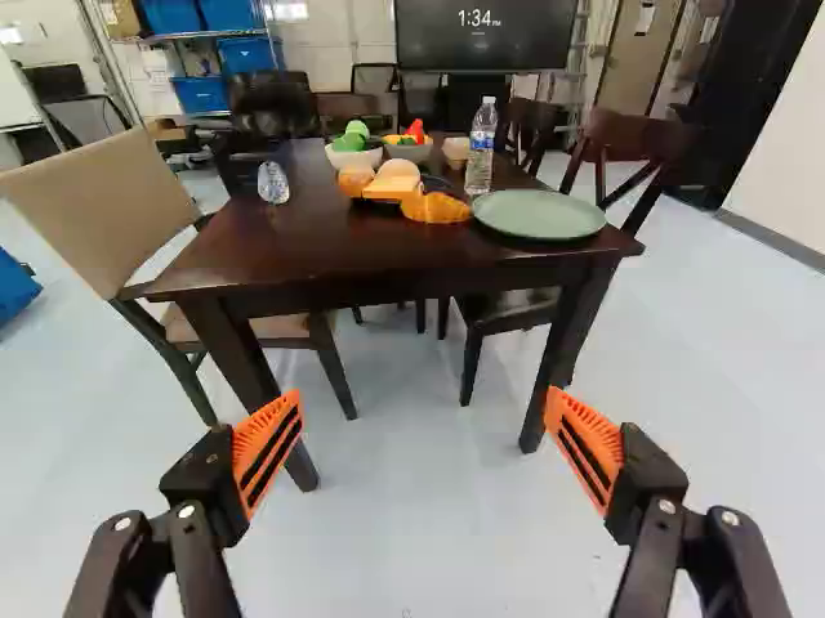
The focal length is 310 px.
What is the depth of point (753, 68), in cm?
207.5
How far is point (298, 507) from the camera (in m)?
0.86
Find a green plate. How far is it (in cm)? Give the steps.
Position in the image: (531, 213)
Edges: (473, 209), (605, 219)
Span in pixels = √((605 - 473)² + (219 - 209)²) = 132 px
True span ≈ 24.6 cm
Distance from the camera = focal length · true span / span in pixels = 310 · 24.6 / 132 = 57.8 cm
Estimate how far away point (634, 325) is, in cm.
146.7
